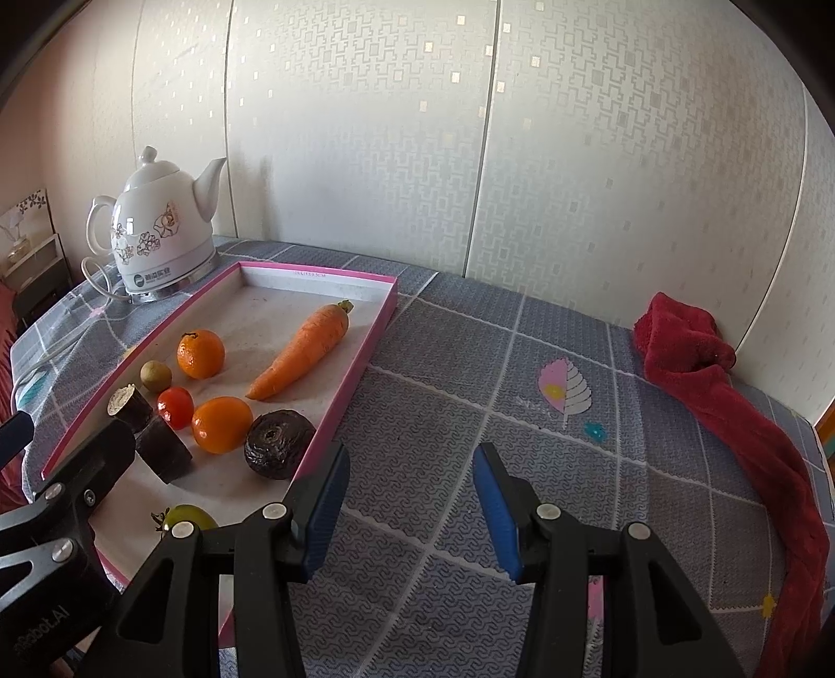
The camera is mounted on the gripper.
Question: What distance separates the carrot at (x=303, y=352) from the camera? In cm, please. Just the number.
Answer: 21.7

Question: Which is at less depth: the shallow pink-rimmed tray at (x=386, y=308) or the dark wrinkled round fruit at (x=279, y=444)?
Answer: dark wrinkled round fruit

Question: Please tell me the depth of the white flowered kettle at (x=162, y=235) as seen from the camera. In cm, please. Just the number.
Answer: 26.8

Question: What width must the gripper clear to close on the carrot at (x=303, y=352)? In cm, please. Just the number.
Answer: 2.6

